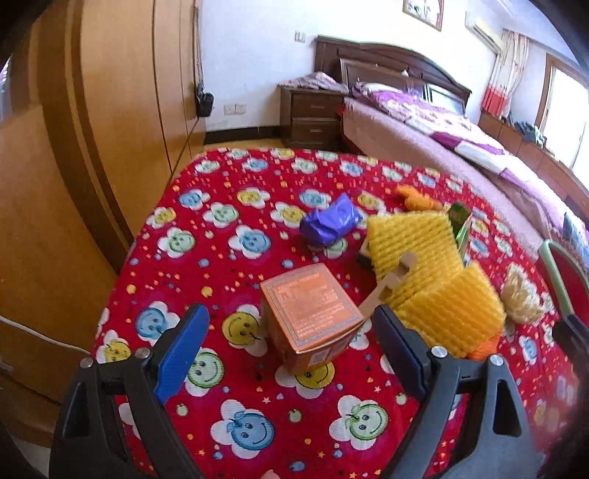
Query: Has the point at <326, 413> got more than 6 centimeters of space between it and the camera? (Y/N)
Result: Y
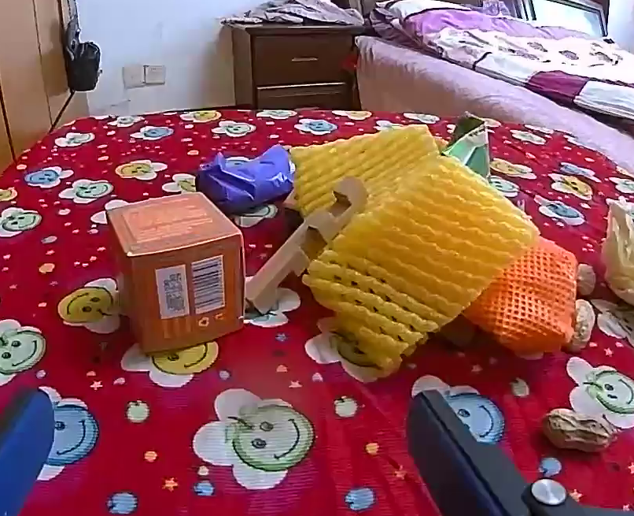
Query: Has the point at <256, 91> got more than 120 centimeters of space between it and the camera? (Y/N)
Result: Y
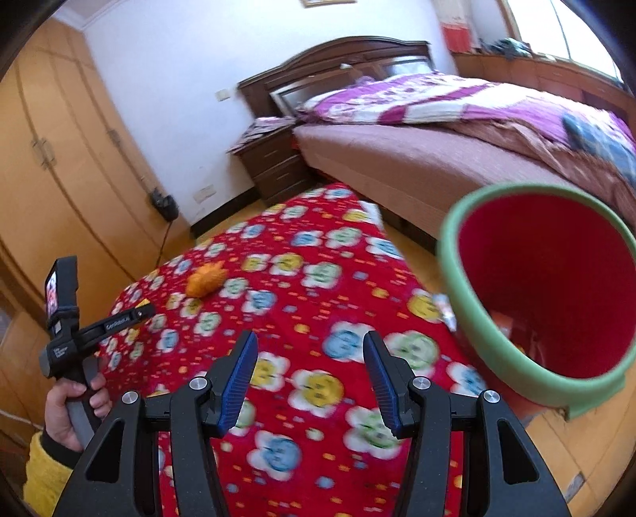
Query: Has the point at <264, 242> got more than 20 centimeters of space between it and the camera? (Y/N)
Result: Y
